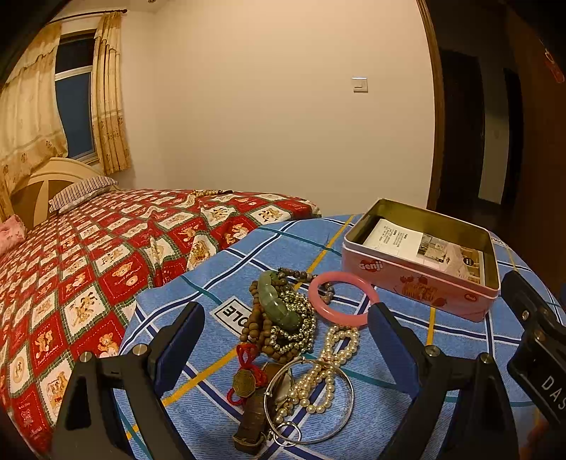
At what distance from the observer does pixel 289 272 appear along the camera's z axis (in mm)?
241

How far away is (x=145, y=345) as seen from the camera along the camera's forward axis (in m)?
0.067

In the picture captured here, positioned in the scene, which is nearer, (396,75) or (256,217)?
(256,217)

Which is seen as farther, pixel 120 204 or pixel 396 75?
pixel 396 75

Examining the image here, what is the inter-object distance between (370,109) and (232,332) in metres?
1.308

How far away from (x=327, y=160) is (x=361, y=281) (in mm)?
1218

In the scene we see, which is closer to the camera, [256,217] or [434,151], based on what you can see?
[256,217]

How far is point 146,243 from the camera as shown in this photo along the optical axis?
1.157 feet

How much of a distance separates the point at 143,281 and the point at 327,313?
261 mm

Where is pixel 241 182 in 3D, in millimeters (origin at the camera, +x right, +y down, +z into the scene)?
(-352, -492, 1669)

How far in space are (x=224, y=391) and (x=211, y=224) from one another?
32.8 centimetres

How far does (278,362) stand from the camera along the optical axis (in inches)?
6.32

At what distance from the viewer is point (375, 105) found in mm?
987

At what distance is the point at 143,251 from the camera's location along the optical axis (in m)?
0.319

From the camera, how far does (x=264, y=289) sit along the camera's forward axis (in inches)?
7.65

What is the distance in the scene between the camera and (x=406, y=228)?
0.329 meters

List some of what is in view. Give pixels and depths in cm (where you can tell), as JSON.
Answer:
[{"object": "red patterned bedspread", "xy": [88, 268]}, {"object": "brass charm", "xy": [245, 380], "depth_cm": 14.1}, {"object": "blue plaid cloth", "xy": [456, 339], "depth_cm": 15.1}]

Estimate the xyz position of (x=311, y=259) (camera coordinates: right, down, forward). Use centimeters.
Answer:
(3.4, 2.1, 28.6)
